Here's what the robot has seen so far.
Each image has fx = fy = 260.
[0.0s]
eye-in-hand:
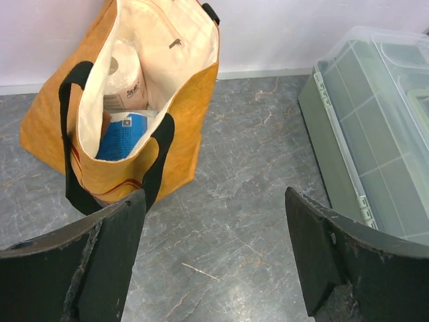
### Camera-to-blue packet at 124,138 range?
14.9 inches

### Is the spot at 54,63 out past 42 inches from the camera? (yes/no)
no

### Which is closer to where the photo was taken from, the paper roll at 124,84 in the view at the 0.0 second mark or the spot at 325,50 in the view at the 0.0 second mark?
the paper roll at 124,84 in the view at the 0.0 second mark

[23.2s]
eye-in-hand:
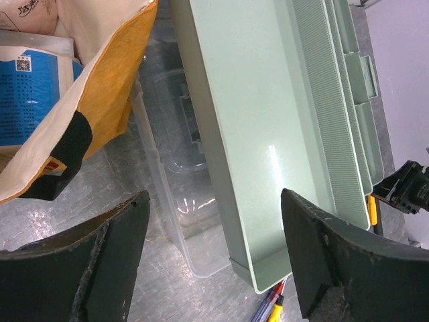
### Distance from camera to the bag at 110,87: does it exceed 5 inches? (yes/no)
yes

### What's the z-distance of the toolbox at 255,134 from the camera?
11.2 inches

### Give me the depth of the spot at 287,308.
21.2 inches

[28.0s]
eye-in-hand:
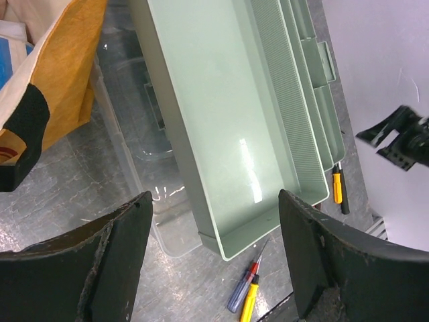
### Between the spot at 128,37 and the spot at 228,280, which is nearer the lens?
the spot at 128,37

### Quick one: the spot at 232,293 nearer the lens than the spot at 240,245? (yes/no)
no

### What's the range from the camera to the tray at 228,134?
11.9 inches

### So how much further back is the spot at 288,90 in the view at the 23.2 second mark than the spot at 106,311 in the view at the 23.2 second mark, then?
8.5 inches

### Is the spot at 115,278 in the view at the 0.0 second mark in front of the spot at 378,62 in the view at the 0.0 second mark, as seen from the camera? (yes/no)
yes

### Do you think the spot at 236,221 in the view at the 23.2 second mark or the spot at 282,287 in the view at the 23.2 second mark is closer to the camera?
the spot at 236,221 in the view at the 23.2 second mark

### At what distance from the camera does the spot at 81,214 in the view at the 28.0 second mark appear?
15.3 inches

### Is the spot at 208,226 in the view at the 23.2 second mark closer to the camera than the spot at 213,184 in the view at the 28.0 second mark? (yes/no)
no

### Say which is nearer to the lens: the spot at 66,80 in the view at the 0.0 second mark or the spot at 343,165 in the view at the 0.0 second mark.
the spot at 66,80 in the view at the 0.0 second mark

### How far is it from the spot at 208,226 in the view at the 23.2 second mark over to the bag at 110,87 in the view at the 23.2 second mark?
11.8 inches

